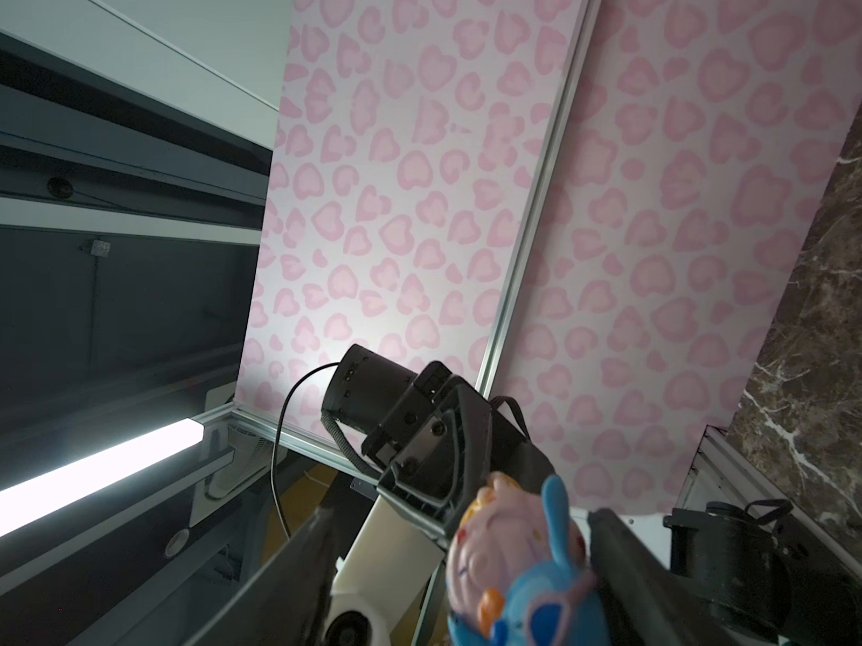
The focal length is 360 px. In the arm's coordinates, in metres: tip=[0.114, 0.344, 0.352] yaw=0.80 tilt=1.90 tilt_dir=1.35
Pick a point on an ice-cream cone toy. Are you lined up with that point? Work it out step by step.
Ice-cream cone toy: pixel (512, 559)
Going straight down, the gripper lands at: (462, 530)
Gap right in the picture: about -0.002 m
Gap up in the picture: about -0.016 m
Picture right, in the arm's axes = (cos(yaw), sin(yaw)) = (cos(0.80), sin(0.80)) = (0.697, 0.717)
Picture up, in the arm's axes = (-sin(yaw), cos(yaw)) = (-0.717, 0.697)
Move = gap right * picture right + gap up * picture up = -0.002 * (0.697, 0.717) + (-0.016) * (-0.717, 0.697) = (0.010, -0.013) m
Goal = tip + move = (0.114, 0.344) + (0.010, -0.013) = (0.124, 0.331) m
Length of the move = sqrt(0.010^2 + (-0.013)^2) = 0.016 m
Lined up (within 0.02 m)? 0.016 < 0.02, so yes
